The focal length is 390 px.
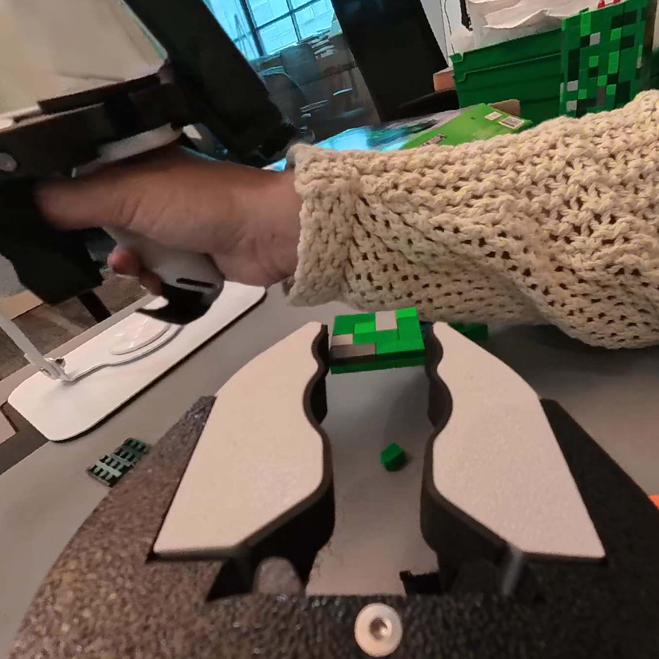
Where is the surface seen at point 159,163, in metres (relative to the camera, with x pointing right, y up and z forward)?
(-0.070, 0.069, 0.183)

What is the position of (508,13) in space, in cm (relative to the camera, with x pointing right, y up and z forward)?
(24.1, 41.5, 52.6)

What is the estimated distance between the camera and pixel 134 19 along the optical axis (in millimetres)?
425

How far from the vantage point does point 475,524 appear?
2.41 inches

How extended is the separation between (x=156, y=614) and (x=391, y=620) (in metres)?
0.032

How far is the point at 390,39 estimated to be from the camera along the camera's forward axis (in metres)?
1.363

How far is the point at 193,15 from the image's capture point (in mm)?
164

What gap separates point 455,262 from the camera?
17.5 centimetres

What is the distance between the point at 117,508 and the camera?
7.1 centimetres

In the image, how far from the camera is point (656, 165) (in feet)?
0.498

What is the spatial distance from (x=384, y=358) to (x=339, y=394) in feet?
0.433

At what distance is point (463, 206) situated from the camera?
0.164 m

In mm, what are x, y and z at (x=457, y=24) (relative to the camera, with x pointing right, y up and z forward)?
(1248, 2865, 3818)

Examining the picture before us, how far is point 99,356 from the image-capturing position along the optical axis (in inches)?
16.23

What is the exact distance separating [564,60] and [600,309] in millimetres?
315
